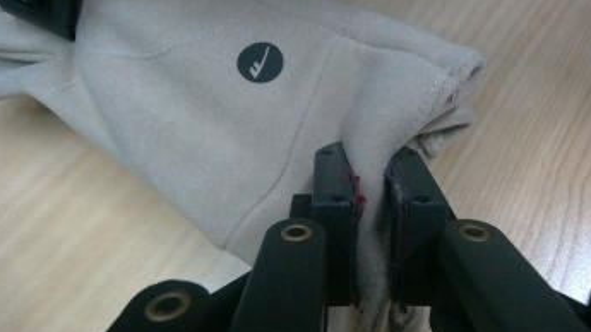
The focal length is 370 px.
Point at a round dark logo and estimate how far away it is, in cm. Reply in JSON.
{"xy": [259, 64], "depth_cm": 13.7}
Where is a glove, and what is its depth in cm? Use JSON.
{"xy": [223, 72], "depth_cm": 13.9}
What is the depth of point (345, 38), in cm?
13.0
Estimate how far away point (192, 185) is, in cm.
12.9
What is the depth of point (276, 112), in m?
0.129
